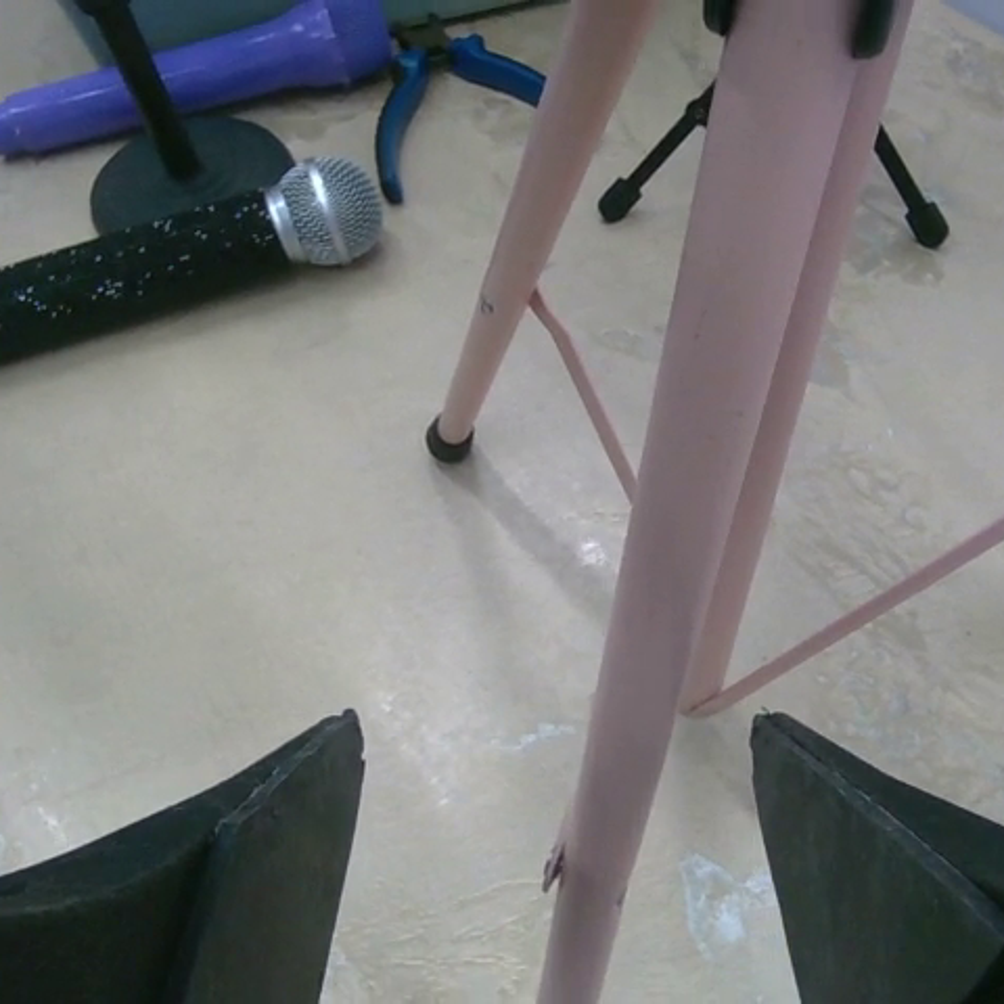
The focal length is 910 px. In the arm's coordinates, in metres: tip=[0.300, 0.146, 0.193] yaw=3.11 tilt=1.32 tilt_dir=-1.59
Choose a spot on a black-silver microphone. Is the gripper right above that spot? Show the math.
Black-silver microphone: at (53, 302)
Going straight down, the gripper lands at: (585, 924)
Gap right in the image ≈ -0.239 m
Gap up in the image ≈ 0.260 m
Image right, in the arm's axes = (cos(yaw), sin(yaw)) = (cos(3.11), sin(3.11)) = (-1.000, 0.032)
Image up, in the arm's axes = (-sin(yaw), cos(yaw)) = (-0.032, -1.000)
Move = gap right · image right + gap up · image up = -0.239 · (-1.000, 0.032) + 0.260 · (-0.032, -1.000) = (0.231, -0.268) m
New position = tip + move = (0.300, 0.146) + (0.231, -0.268) = (0.531, -0.122) m
Distance to move = √(0.231² + (-0.268)²) = 0.354 m
Lined up (within 0.02 m)? 0.354 ≥ 0.02, so no
